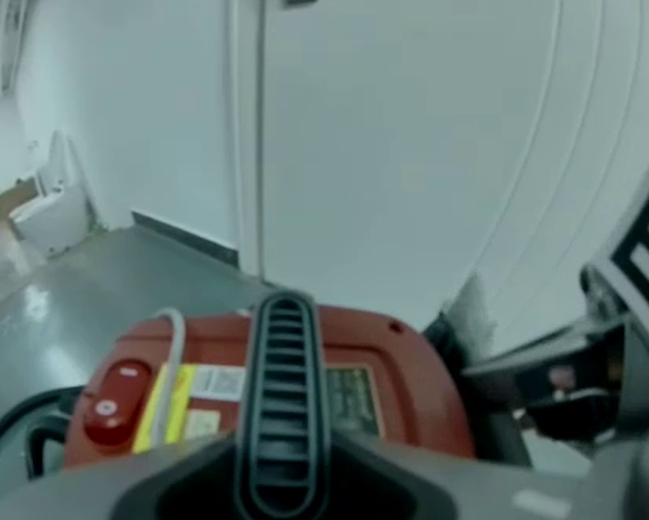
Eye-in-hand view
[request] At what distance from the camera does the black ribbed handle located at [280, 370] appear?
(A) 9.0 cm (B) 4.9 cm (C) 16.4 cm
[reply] (A) 9.0 cm
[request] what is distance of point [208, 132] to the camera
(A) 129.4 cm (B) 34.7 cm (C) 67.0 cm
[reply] (C) 67.0 cm
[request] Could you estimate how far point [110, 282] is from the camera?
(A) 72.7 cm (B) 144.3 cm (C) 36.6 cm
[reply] (A) 72.7 cm
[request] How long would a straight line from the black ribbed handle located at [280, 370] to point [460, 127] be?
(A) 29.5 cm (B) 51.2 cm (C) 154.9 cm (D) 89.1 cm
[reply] (B) 51.2 cm
